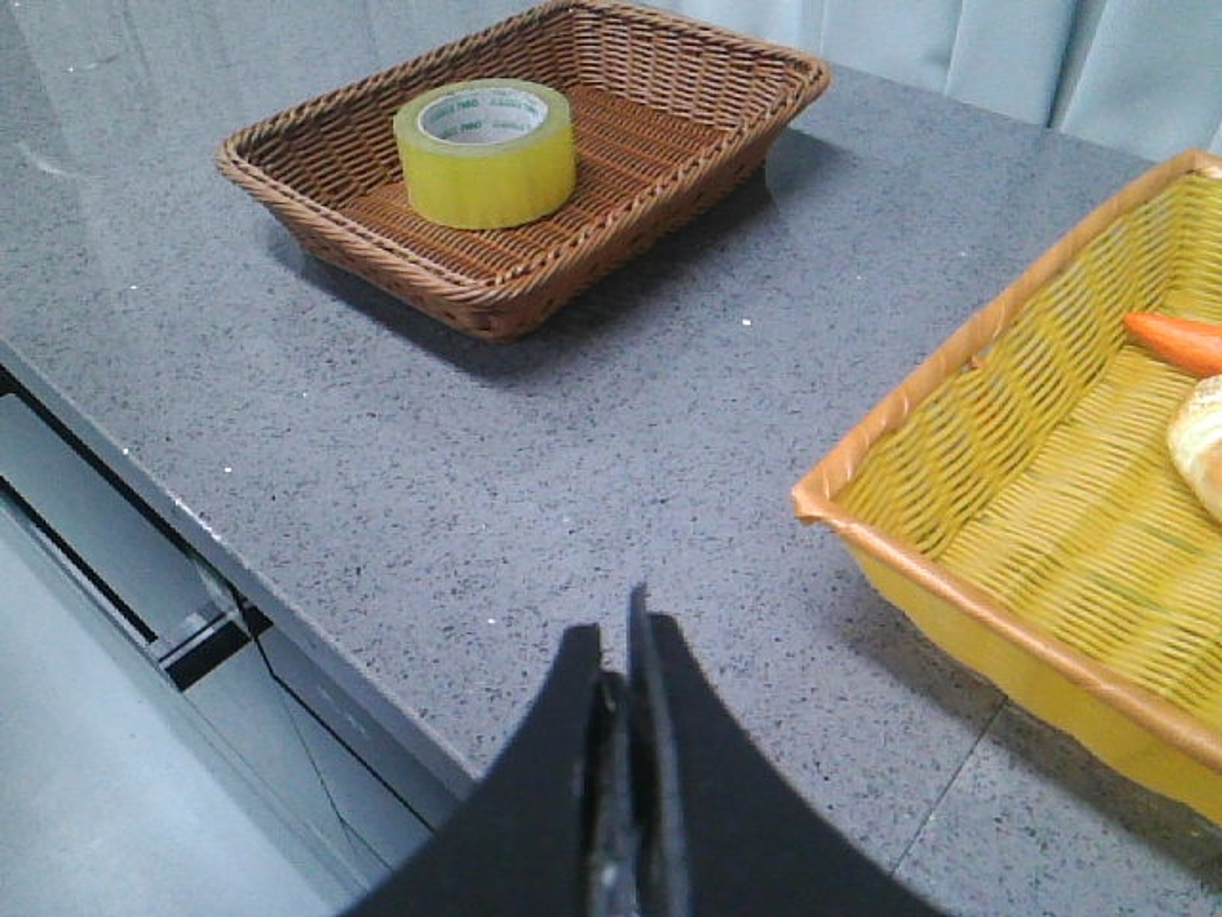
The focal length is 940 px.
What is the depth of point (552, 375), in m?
0.51
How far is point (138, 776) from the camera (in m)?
1.23
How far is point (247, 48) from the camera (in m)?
0.83
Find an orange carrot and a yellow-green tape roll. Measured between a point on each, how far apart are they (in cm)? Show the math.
Orange carrot: at (1186, 342), depth ≈ 47.2 cm
Yellow-green tape roll: at (455, 157), depth ≈ 55.2 cm
Gap across the image ≈ 39.4 cm
Depth gap = 55.2 - 47.2 = 8.0 cm
Straight-line distance = sqrt(gap across the image^2 + depth gap^2) = sqrt(39.4^2 + 8.0^2) = 40.2 cm
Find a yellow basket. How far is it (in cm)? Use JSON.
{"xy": [1007, 497], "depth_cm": 42.1}
